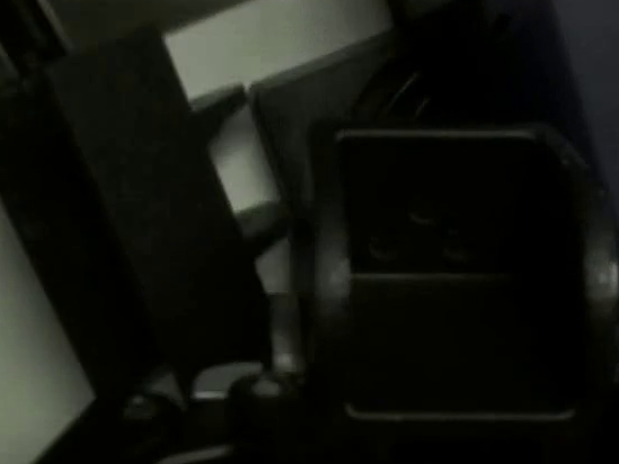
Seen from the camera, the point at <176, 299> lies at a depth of 0.180 m.
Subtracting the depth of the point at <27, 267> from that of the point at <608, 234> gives -0.073 m.
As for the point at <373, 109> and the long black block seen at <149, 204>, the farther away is the point at <373, 109>.
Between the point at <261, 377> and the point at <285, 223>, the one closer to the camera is the point at <261, 377>.
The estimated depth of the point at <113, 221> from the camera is 0.174 m.
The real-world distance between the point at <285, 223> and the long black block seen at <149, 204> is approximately 0.044 m.
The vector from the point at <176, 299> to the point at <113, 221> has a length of 0.022 m.
